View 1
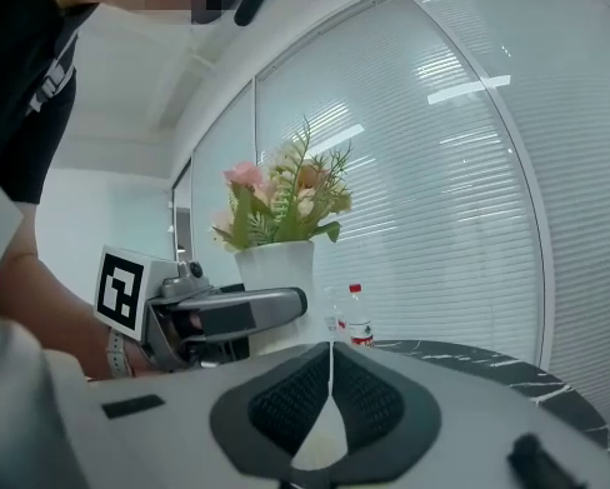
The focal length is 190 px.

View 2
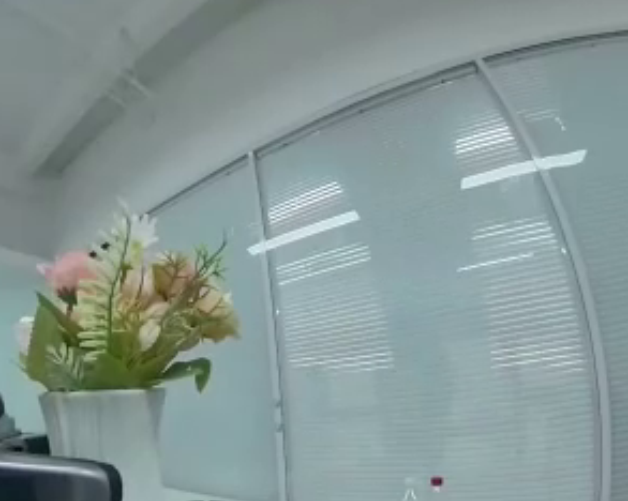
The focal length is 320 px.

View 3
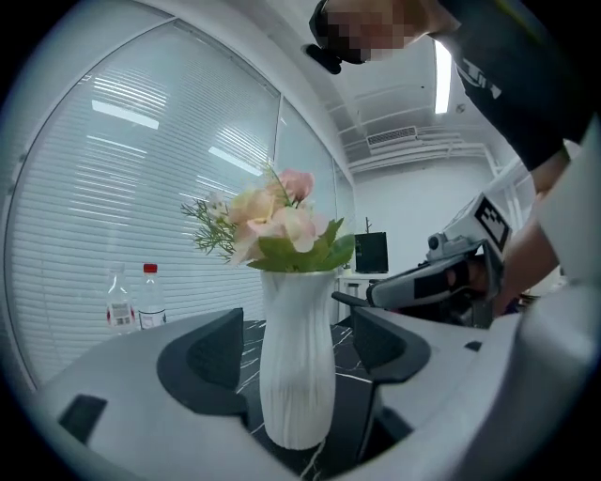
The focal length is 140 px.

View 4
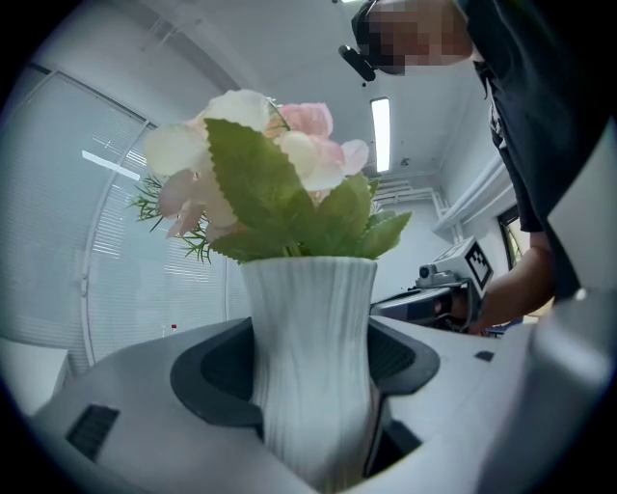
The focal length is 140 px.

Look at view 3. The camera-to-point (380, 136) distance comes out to 2129 millimetres.
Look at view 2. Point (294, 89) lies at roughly 1700 millimetres from the camera.
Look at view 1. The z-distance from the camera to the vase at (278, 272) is 151 millimetres.
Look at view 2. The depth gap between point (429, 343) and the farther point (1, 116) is 843 millimetres.
